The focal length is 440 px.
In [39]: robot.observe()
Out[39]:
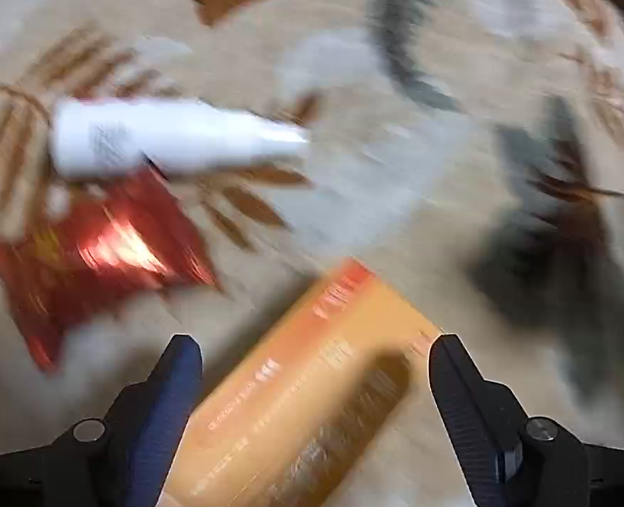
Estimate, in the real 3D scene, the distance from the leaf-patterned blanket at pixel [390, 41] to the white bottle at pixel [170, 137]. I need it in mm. 153 millimetres
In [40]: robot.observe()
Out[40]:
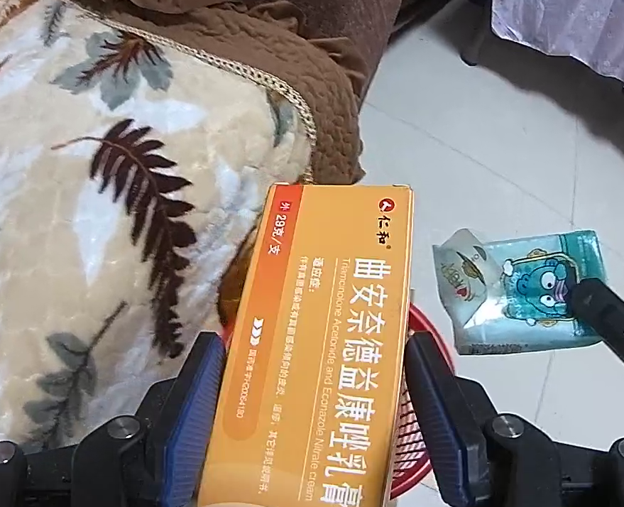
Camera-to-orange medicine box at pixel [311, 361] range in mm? 105 millimetres
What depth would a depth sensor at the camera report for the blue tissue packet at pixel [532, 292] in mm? 182 millimetres
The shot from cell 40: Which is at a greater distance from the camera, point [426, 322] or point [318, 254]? point [426, 322]
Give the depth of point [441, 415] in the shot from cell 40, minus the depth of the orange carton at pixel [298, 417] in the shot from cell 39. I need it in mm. -29 millimetres
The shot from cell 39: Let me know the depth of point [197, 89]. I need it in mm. 183 millimetres
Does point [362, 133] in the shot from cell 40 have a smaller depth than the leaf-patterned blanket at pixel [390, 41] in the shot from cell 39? no
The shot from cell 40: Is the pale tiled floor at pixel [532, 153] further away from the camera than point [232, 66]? yes
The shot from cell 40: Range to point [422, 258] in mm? 851 millimetres
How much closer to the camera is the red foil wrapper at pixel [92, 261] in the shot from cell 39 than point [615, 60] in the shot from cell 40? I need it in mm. 1005 millimetres
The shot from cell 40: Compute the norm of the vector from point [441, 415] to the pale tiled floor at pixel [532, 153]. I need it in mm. 1308 millimetres
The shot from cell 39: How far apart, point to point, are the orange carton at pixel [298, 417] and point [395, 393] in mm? 29 millimetres
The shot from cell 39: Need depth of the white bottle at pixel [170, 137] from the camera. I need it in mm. 141 millimetres
